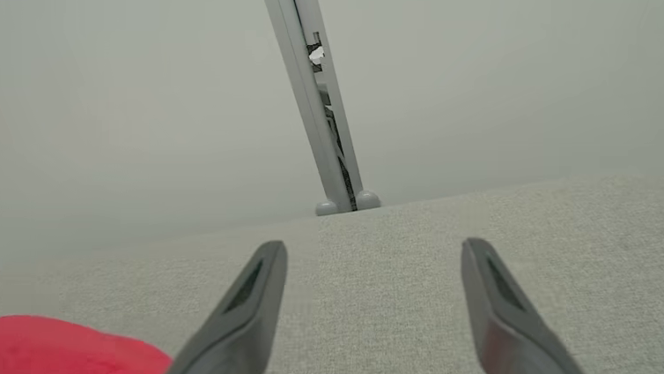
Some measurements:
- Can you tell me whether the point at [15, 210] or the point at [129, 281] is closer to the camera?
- The point at [129, 281].
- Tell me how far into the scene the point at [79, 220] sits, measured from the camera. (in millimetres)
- 787 millimeters.
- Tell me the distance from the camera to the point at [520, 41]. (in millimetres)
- 563 millimeters.
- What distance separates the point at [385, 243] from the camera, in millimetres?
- 364 millimeters.
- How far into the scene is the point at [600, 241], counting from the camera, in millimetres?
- 299 millimeters.
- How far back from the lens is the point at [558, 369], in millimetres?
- 69 millimeters.
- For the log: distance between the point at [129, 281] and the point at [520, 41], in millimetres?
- 538 millimeters.
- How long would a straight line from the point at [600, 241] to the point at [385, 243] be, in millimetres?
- 161 millimeters.
